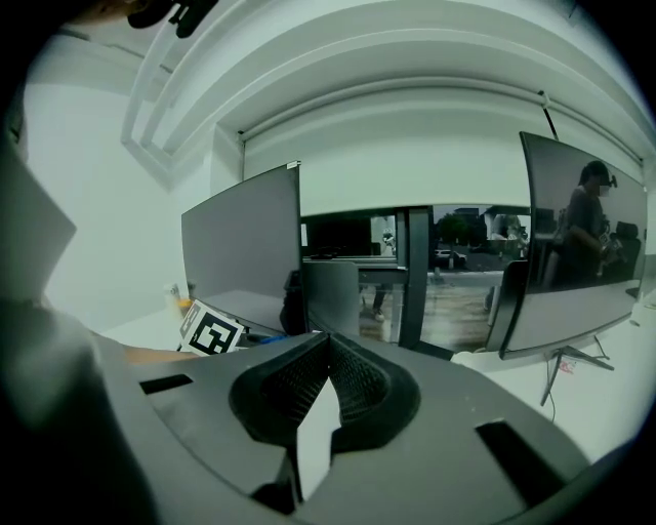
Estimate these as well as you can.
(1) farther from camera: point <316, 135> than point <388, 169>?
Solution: Yep
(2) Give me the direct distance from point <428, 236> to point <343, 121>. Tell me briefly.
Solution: roughly 63.4 centimeters
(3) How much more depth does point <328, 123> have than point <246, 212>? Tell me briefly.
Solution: Just about 27.9 centimeters.
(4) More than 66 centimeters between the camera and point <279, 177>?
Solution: Nope
